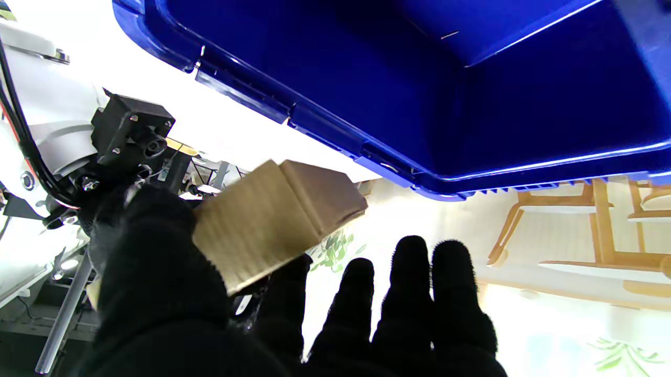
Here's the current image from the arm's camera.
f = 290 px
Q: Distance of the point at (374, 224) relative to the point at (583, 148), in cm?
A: 59.8 cm.
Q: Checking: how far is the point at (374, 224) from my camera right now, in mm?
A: 779 mm.
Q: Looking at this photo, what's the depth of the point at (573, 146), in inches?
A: 7.8 in.
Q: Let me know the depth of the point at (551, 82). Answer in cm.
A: 22.5 cm.
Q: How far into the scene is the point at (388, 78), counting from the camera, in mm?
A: 263 mm.
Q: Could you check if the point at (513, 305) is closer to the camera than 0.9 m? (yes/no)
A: Yes.
